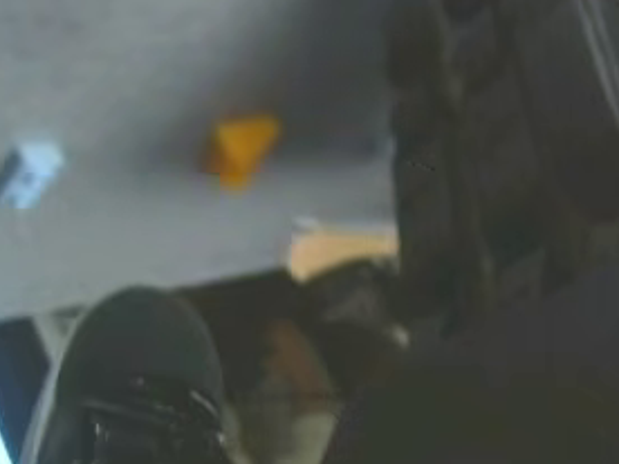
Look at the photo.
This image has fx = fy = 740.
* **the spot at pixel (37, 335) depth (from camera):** 75.0 centimeters
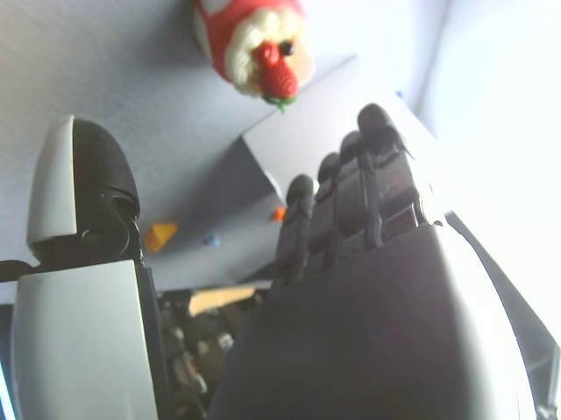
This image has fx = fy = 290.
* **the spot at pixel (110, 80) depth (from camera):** 17.8 centimeters
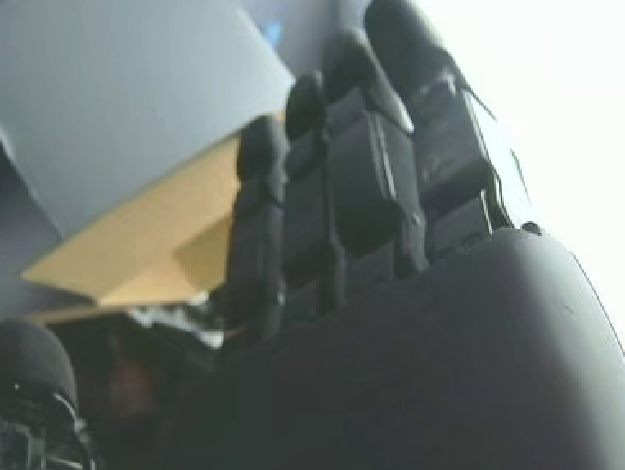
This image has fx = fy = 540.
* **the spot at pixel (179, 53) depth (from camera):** 26.0 centimeters
